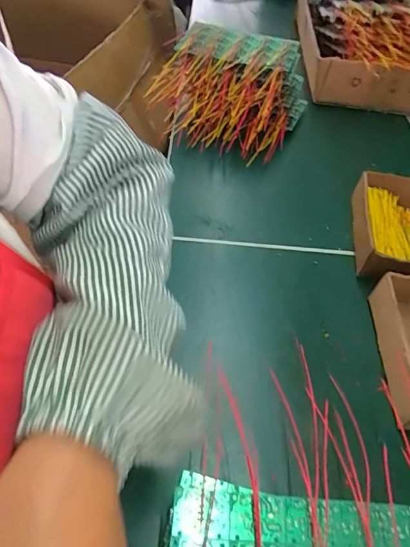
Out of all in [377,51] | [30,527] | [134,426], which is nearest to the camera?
[30,527]

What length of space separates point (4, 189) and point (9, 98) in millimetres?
51

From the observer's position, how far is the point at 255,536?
0.789ft

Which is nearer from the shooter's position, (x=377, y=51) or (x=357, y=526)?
(x=357, y=526)

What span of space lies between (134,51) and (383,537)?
0.950 metres

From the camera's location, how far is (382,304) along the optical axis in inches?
15.76

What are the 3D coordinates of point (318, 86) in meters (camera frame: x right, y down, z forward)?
(0.200, -0.331, 0.704)

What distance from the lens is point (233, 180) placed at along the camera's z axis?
0.543 metres

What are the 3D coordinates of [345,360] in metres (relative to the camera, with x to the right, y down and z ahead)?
(0.137, 0.085, 0.388)

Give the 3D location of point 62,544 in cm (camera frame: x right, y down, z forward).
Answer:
(-5.5, 10.4, 15.3)

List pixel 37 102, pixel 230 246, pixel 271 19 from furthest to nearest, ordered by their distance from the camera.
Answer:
pixel 271 19, pixel 230 246, pixel 37 102

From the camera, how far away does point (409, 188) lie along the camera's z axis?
0.520 m

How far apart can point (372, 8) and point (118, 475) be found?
2.508 ft

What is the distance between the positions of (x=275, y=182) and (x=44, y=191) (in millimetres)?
366

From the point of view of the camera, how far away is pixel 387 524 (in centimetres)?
25.0

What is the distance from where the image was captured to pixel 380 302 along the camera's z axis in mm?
404

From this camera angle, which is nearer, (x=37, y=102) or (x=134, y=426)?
(x=134, y=426)

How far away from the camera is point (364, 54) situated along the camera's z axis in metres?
0.635

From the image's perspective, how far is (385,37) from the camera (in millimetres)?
667

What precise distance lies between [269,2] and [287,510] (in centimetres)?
115.1

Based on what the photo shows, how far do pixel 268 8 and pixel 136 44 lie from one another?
38.4cm

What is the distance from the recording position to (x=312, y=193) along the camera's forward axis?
546 millimetres

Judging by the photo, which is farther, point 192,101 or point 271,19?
point 271,19
